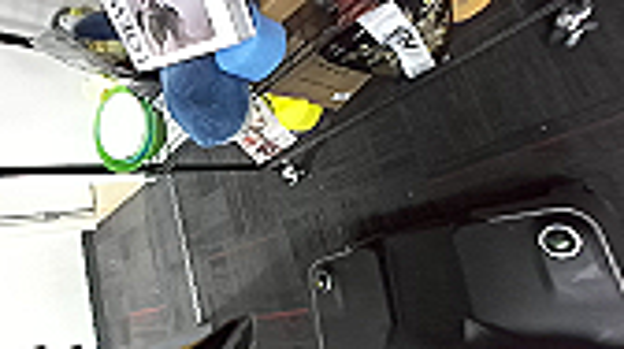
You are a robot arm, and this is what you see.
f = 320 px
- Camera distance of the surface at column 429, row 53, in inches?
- 27.1 inches
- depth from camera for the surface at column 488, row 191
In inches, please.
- 34.6 inches
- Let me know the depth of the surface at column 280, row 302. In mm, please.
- 1402 millimetres
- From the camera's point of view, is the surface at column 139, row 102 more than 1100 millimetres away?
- no
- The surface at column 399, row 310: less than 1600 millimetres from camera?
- yes
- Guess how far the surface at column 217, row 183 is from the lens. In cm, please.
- 173.0 centimetres
